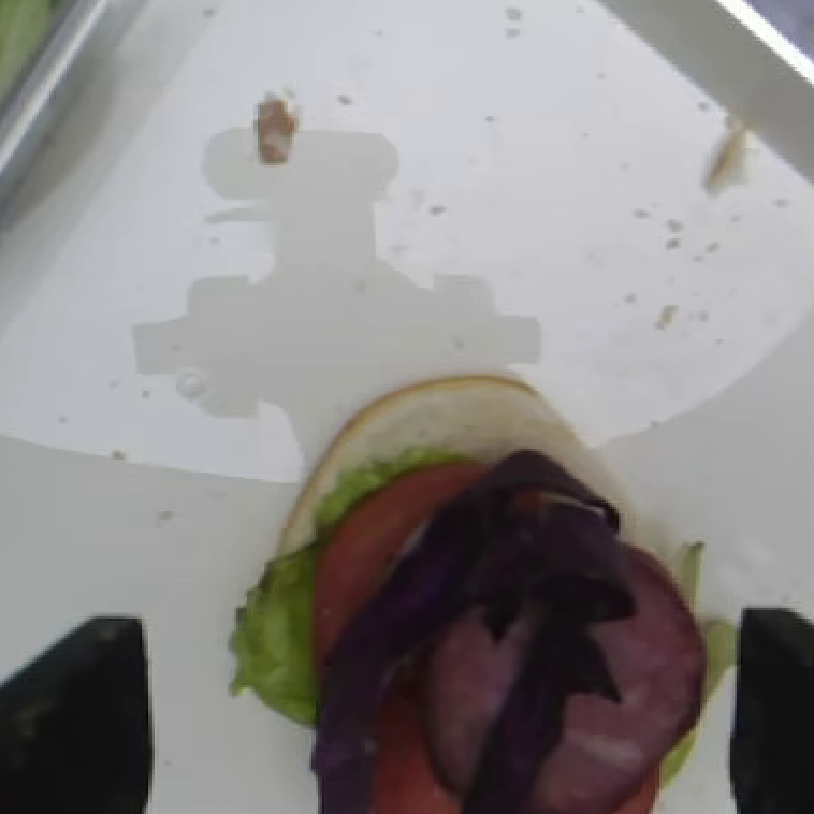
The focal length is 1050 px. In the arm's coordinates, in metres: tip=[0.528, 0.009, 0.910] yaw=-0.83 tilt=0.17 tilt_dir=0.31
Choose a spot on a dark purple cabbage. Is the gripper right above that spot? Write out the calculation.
Dark purple cabbage: at (546, 559)
Going straight down, the gripper lands at: (403, 477)
Offset right in the picture ≈ 0.024 m
Offset up in the picture ≈ -0.007 m
Picture right, in the arm's axes = (cos(yaw), sin(yaw)) = (cos(-0.83), sin(-0.83)) = (0.675, -0.738)
Picture up, in the arm's axes = (-sin(yaw), cos(yaw)) = (0.738, 0.675)
Move = offset right × picture right + offset up × picture up = 0.024 × (0.675, -0.738) + (-0.007) × (0.738, 0.675) = (0.011, -0.022) m
Target = tip + move = (0.528, 0.009) + (0.011, -0.022) = (0.539, -0.013) m
Distance to move = √(0.011² + (-0.022)²) = 0.025 m
Lined up (within 0.02 m)? 0.025 ≥ 0.02, so no
